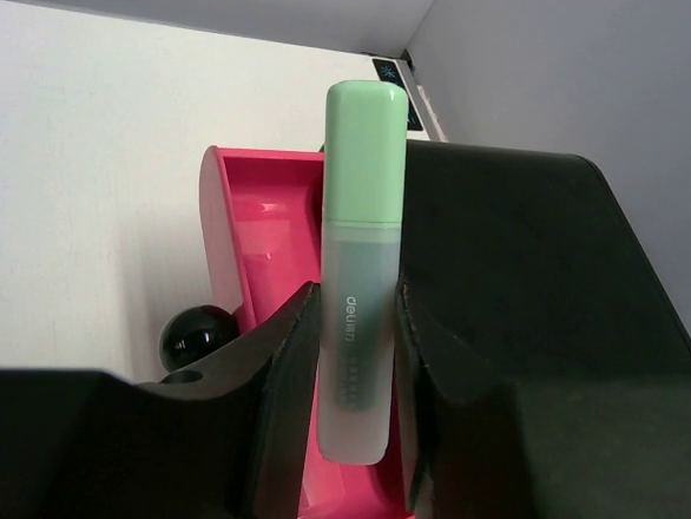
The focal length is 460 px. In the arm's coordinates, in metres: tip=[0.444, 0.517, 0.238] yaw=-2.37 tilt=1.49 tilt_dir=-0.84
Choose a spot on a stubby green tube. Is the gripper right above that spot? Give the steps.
Stubby green tube: at (364, 189)
Spot straight below the gripper: (358, 294)
Offset right in the image ≈ -0.012 m
Offset up in the image ≈ 0.020 m
Image right, in the arm's axes = (cos(yaw), sin(yaw)) = (cos(-2.37), sin(-2.37)) = (-0.717, -0.697)
Image up, in the arm's axes = (-sin(yaw), cos(yaw)) = (0.697, -0.717)
Move = offset right × image right + offset up × image up = -0.012 × (-0.717, -0.697) + 0.020 × (0.697, -0.717) = (0.023, -0.006) m
Target = tip + move = (0.444, 0.517) + (0.023, -0.006) = (0.467, 0.511) m
Length of the move = √(0.023² + (-0.006)²) = 0.024 m
Lined up (within 0.02 m)? 0.024 ≥ 0.02, so no
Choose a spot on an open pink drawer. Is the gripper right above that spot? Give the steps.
Open pink drawer: at (254, 223)
Spot straight below the gripper: (358, 294)
Offset right in the image ≈ -0.026 m
Offset up in the image ≈ 0.067 m
Image right, in the arm's axes = (cos(yaw), sin(yaw)) = (cos(-2.37), sin(-2.37)) = (-0.717, -0.697)
Image up, in the arm's axes = (-sin(yaw), cos(yaw)) = (0.697, -0.717)
Move = offset right × image right + offset up × image up = -0.026 × (-0.717, -0.697) + 0.067 × (0.697, -0.717) = (0.065, -0.030) m
Target = tip + move = (0.444, 0.517) + (0.065, -0.030) = (0.509, 0.487) m
Length of the move = √(0.065² + (-0.030)²) = 0.072 m
Lined up (within 0.02 m)? 0.072 ≥ 0.02, so no
